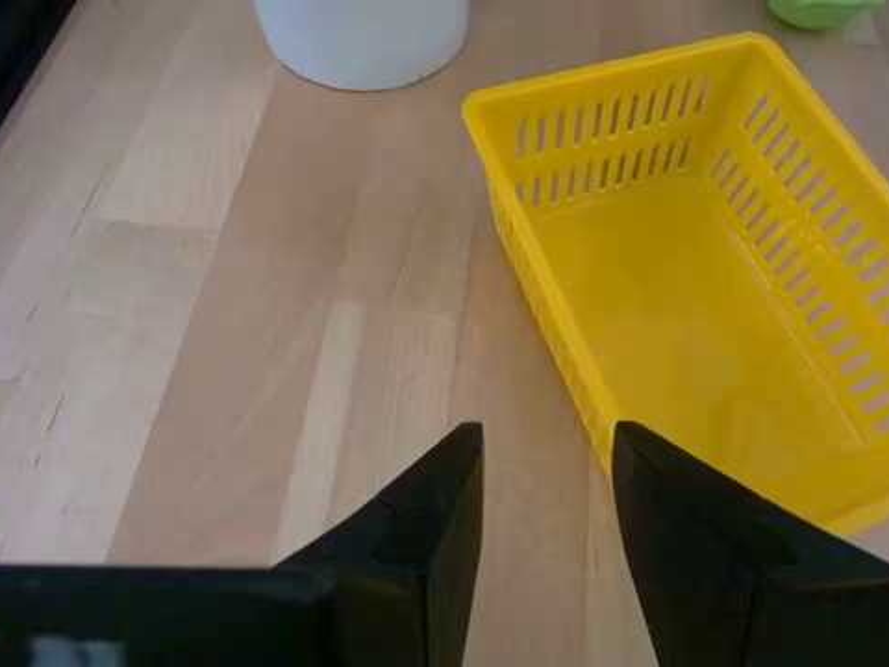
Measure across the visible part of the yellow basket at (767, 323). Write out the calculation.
Physical size ~ 15.3 cm
Opposite edges: (659, 52), (873, 522)
Size in pixels = sqrt((873 - 659)**2 + (522 - 52)**2) = 516 px
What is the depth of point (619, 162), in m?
0.225
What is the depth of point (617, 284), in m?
0.224
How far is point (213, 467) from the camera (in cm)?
18.8
